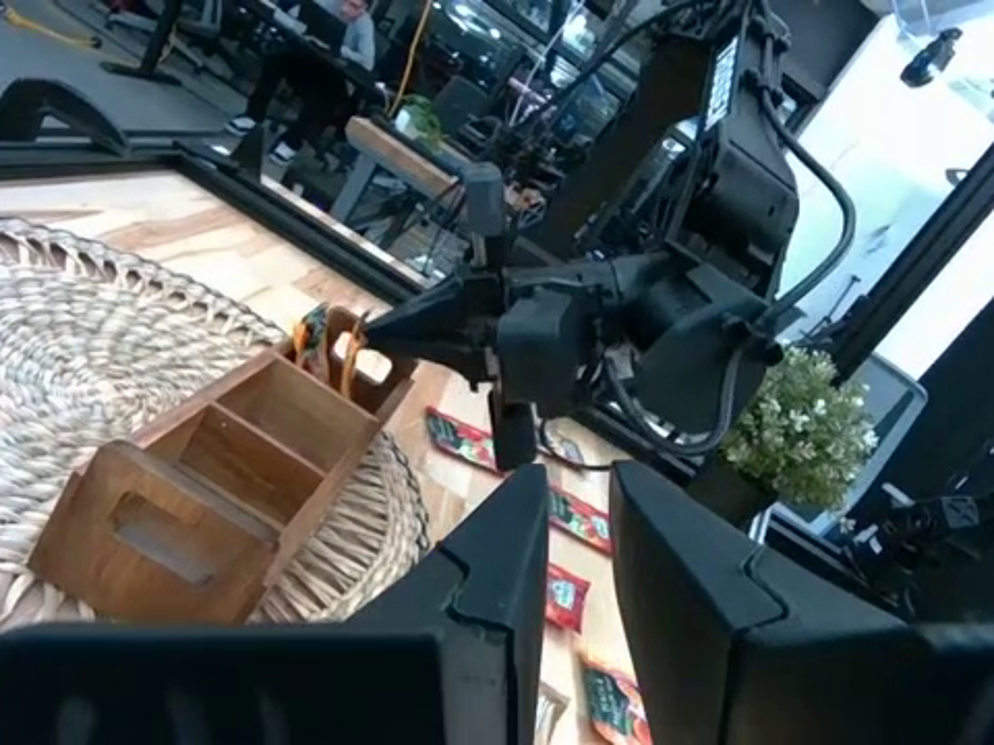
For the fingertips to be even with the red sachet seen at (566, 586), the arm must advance 285 mm.
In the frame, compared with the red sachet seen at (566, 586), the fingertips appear higher.
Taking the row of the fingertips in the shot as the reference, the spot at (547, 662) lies below it.
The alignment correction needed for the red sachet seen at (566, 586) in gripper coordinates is 19 mm right and 233 mm down.
